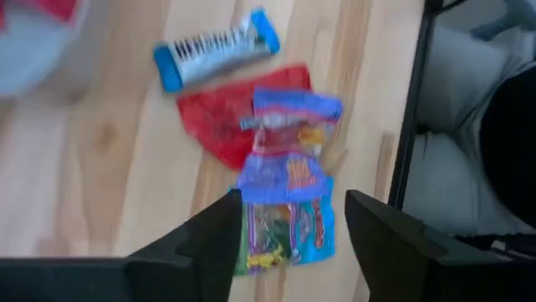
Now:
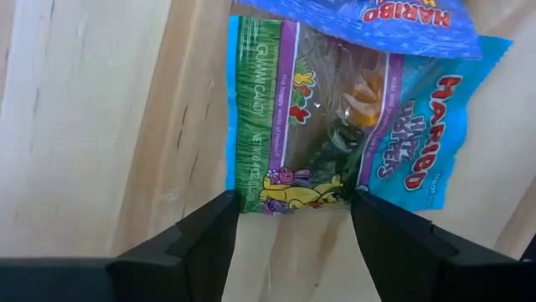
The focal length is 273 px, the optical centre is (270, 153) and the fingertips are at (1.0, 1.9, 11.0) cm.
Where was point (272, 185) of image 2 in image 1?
[251, 257]
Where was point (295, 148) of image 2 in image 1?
[259, 239]
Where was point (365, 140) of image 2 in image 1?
[289, 227]
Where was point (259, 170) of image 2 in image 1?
[243, 252]
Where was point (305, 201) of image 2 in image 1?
[268, 262]
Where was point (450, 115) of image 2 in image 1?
[322, 212]
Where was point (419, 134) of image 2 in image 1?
[311, 223]
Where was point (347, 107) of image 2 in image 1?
[278, 217]
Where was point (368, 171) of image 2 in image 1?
[293, 242]
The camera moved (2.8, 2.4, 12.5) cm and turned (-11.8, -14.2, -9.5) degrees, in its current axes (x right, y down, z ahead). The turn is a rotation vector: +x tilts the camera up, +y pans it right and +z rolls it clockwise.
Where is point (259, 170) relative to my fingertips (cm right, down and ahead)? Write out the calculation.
Match in image 1: (243, 252)
Lens distortion: small
With the camera's turn undone = (243, 252) rotated by (11.8, 14.2, 9.5) degrees = (300, 192)
Parallax in x = 300 − 259 = 41 px
Pixels from centre = 300 − 270 = 30 px
Depth = (focal length × move right − pixels from centre × move ahead) ÷ parallax = (273 × 2.8 − 30 × 12.5) ÷ 41 = (764.4 − 375) ÷ 41 = 389.4 ÷ 41 = 9.5 cm
Right of the camera = (x − centre x) × depth ÷ focal length = (259 − 270) × 9.5 ÷ 273 = -0.4 cm
Down from the camera = (y − centre y) × depth ÷ focal length = (170 − 153) × 9.5 ÷ 273 = 0.6 cm
Offset = (right, down, depth) − fingertips = (-0.4, 0.6, 9.5) − (1.0, 1.9, 11.0) = (-1.4, -1.3, -1.5) cm
Between the fingers? maybe
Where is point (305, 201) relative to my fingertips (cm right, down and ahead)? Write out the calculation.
Match in image 1: (268, 262)
Lens distortion: small, but the parallax is too slight for a reliable depth
Depth by eye ≈ 10.3 cm
Right of the camera = (x − centre x) × depth ÷ focal length = (305 − 270) × 10.3 ÷ 273 = 1.3 cm
Down from the camera = (y − centre y) × depth ÷ focal length = (201 − 153) × 10.3 ÷ 273 = 1.8 cm
Offset = (right, down, depth) − fingertips = (1.3, 1.8, 10.3) − (1.0, 1.9, 11.0) = (0.3, -0.1, -0.7) cm
Between the fingers? yes
